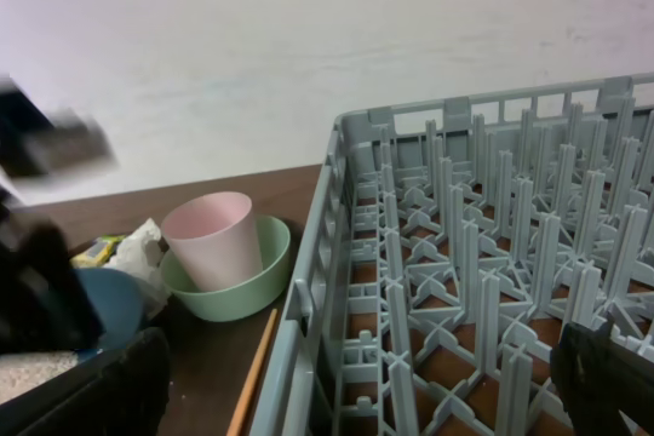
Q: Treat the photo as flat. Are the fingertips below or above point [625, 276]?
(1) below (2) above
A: 1
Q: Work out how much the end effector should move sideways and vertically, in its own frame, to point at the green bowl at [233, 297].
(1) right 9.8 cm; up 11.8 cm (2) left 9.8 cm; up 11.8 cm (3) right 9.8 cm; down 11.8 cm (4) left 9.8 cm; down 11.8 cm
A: 4
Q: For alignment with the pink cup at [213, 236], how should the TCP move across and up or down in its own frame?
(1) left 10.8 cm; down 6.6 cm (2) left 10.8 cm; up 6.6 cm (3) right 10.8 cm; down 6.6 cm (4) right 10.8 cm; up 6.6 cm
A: 1
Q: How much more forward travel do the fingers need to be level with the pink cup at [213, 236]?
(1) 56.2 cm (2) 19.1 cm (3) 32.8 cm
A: 2
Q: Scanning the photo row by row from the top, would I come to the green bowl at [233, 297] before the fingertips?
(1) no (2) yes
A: 2
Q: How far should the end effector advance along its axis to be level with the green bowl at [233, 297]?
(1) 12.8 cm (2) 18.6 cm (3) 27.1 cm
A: 2
